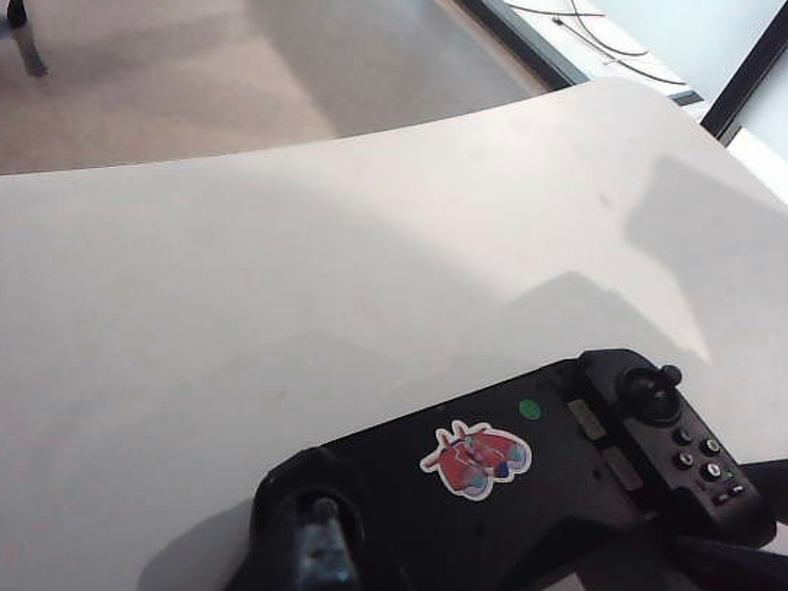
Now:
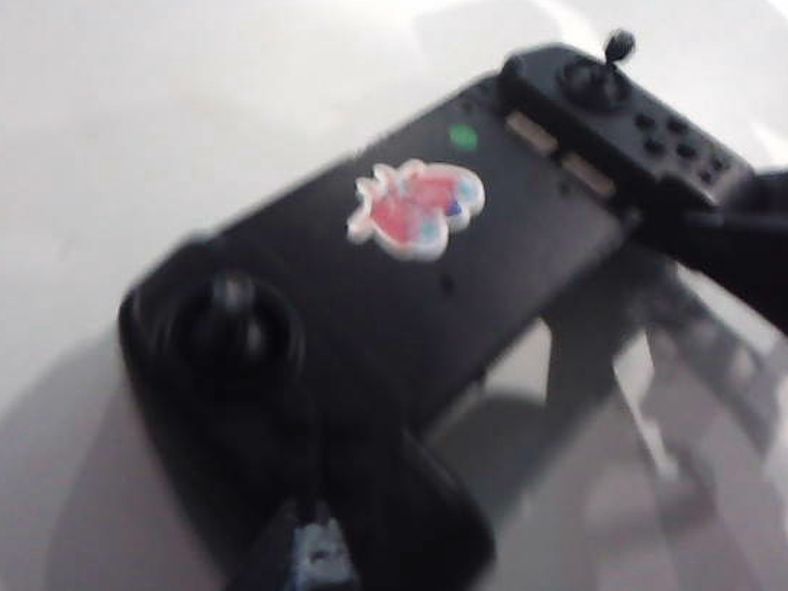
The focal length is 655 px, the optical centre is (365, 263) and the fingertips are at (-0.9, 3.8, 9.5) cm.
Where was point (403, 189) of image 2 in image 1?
[469, 445]
